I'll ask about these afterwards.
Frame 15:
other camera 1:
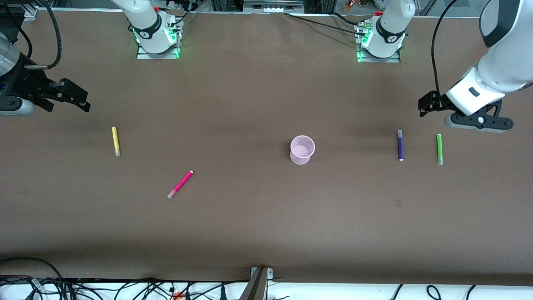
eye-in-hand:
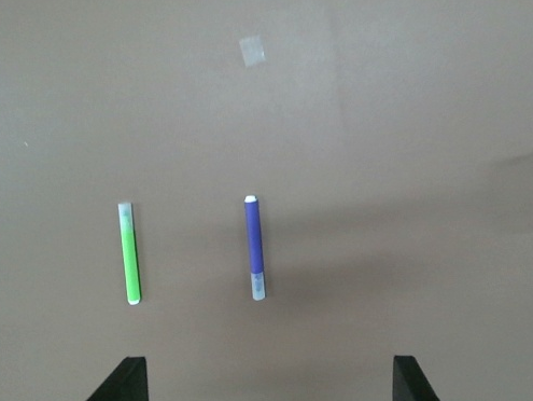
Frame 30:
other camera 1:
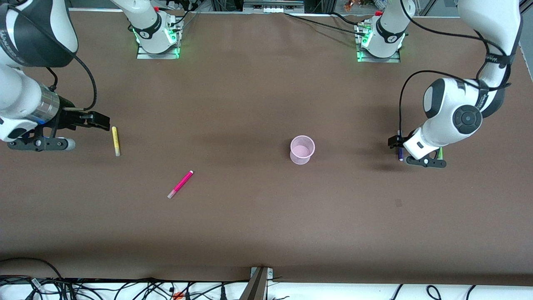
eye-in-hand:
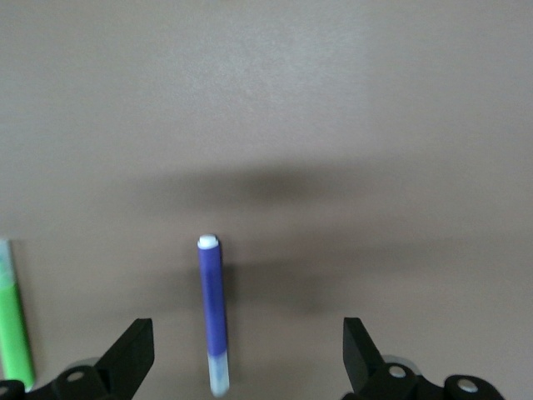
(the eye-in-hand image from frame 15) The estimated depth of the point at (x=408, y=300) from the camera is 51.4 centimeters.
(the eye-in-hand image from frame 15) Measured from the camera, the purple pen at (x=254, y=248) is 51.9 centimeters away.
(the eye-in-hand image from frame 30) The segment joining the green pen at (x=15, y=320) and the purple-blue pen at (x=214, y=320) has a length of 15.6 centimeters.
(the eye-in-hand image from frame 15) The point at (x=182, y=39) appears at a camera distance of 49.6 centimeters.
